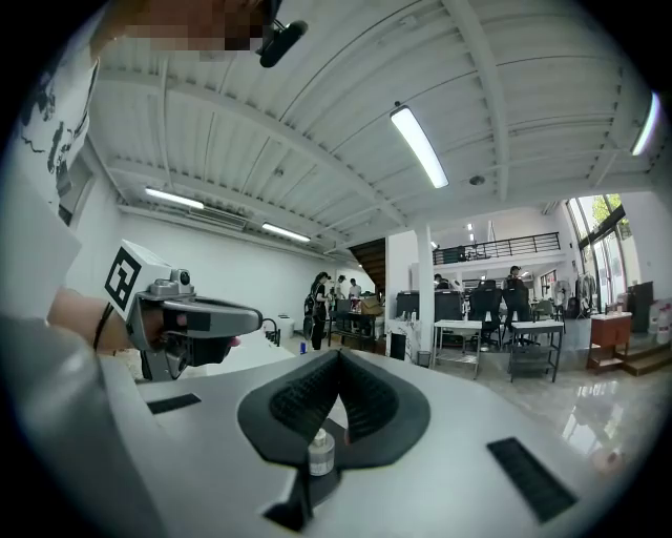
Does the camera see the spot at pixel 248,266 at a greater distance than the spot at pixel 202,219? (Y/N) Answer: Y
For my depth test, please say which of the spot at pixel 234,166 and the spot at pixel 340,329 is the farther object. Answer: spot at pixel 340,329
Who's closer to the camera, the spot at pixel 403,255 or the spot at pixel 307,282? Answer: spot at pixel 403,255
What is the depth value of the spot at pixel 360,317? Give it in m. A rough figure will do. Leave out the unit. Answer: 3.7
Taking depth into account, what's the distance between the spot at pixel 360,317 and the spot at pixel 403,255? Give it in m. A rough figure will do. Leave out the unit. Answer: 2.1
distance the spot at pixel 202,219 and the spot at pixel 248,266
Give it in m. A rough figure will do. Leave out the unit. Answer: 1.7
